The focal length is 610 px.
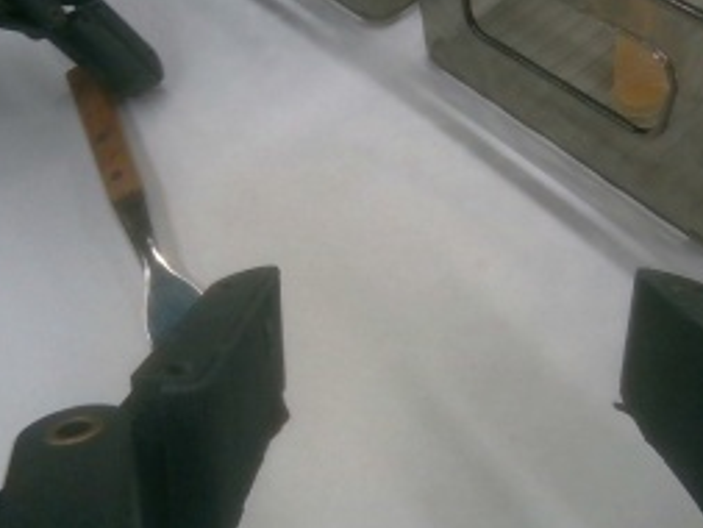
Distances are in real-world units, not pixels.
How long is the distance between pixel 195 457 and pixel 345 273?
0.474ft

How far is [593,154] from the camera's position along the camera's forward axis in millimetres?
203

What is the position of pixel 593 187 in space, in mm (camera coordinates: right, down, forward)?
(86, -27, 208)

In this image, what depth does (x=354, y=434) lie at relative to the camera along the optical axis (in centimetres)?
18.0

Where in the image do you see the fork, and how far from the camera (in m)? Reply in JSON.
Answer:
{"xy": [123, 190], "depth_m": 0.250}

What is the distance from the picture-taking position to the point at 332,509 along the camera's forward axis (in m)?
0.170

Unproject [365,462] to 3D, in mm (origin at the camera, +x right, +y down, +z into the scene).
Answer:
(4, 58, 175)

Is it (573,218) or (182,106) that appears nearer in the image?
(573,218)

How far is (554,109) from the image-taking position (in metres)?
0.205

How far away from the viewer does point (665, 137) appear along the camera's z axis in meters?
0.168

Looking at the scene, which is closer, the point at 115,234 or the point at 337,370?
the point at 337,370

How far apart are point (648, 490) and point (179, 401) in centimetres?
13.9

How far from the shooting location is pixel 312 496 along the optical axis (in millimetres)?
174

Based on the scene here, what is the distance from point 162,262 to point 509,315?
0.128m

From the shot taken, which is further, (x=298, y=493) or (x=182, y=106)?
(x=182, y=106)

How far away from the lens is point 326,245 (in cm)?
21.9

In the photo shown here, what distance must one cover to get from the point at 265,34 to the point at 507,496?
0.233m

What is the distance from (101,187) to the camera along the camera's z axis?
0.851ft
